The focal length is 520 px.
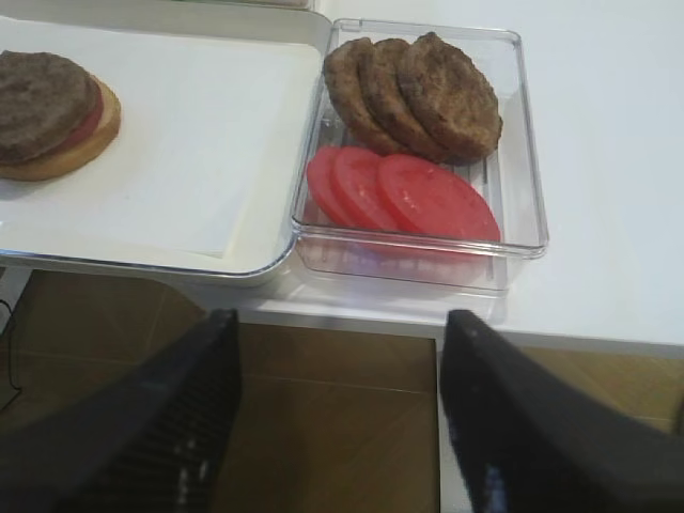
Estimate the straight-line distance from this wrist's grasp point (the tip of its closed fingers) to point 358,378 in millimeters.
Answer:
999

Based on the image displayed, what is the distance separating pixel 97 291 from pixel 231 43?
0.917 metres

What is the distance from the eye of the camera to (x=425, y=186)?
1.023 feet

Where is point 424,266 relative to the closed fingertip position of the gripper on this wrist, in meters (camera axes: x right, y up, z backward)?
(0.046, 0.010, -0.172)

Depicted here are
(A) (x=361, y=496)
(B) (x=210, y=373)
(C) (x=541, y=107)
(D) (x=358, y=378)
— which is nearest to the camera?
(B) (x=210, y=373)

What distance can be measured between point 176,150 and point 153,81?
0.260 feet

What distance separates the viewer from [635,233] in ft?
1.097

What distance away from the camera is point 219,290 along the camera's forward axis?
0.292 meters

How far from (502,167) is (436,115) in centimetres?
7.4

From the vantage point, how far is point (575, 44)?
1.480 feet

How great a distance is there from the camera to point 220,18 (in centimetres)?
42.9

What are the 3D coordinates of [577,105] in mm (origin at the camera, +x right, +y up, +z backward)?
(179, 104, -405)

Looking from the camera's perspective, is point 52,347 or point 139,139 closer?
point 139,139

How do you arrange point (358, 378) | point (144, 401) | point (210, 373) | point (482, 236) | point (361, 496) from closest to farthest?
1. point (144, 401)
2. point (210, 373)
3. point (482, 236)
4. point (361, 496)
5. point (358, 378)

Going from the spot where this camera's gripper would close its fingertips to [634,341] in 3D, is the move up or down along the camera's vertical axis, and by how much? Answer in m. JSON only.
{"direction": "down", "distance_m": 0.031}

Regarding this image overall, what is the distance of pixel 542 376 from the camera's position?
0.087m

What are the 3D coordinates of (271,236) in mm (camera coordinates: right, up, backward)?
(-45, 2, -323)

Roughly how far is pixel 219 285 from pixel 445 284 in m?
0.130

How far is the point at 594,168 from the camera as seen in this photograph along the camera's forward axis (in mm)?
367

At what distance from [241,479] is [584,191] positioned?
0.860m

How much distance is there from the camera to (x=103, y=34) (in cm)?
43.7

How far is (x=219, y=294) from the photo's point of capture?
0.296 metres

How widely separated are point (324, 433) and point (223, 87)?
0.795 m

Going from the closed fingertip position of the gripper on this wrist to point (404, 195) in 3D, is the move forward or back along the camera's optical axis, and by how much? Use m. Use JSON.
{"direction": "forward", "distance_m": 0.170}

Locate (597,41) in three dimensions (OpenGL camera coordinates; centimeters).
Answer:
(21.8, 17.2, -45.4)

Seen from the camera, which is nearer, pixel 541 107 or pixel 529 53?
pixel 541 107

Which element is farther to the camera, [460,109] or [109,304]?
[109,304]
